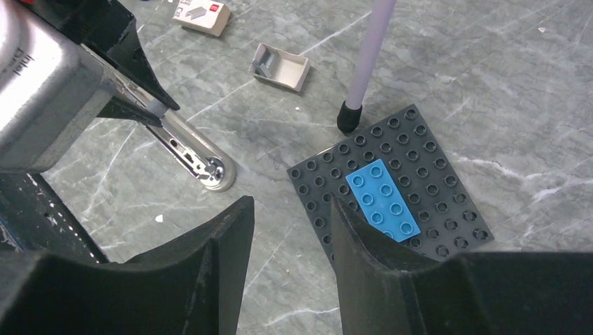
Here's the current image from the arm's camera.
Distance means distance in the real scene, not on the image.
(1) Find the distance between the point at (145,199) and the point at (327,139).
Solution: 20.2 cm
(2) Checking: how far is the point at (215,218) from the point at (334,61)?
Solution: 22.4 cm
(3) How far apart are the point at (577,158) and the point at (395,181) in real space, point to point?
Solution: 14.2 cm
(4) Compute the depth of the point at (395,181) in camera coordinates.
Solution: 25.8 cm
